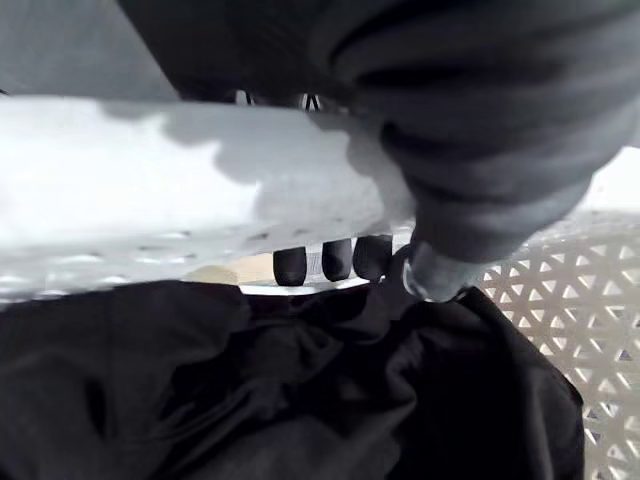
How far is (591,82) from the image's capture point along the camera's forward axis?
4.2 centimetres

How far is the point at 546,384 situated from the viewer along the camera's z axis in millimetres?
129

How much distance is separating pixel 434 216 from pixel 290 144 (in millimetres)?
36

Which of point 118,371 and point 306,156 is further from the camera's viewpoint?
point 118,371

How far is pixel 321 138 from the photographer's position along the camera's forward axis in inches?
2.50

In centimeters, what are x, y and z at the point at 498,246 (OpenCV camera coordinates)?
(3.8, -0.1, 6.7)

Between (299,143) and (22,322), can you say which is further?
(22,322)

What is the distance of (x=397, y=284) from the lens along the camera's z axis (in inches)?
5.88

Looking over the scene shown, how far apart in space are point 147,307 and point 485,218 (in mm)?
105

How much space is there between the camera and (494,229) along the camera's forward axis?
62mm

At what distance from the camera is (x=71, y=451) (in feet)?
0.27

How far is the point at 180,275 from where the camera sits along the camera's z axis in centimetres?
10.2

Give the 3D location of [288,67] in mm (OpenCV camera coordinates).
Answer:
(-10, -46, 76)

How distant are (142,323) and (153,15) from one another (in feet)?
0.28

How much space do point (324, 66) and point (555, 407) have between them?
0.16m

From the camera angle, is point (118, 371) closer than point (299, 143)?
No

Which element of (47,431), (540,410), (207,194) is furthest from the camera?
(540,410)

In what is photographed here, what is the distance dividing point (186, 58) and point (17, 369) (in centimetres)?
9.4

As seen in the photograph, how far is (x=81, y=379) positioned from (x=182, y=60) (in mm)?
94

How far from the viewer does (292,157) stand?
6.2cm

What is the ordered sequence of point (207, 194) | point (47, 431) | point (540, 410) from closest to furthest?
point (207, 194) → point (47, 431) → point (540, 410)

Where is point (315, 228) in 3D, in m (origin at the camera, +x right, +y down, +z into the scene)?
(-0.003, -0.005, 0.076)

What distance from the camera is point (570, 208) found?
6.2 cm
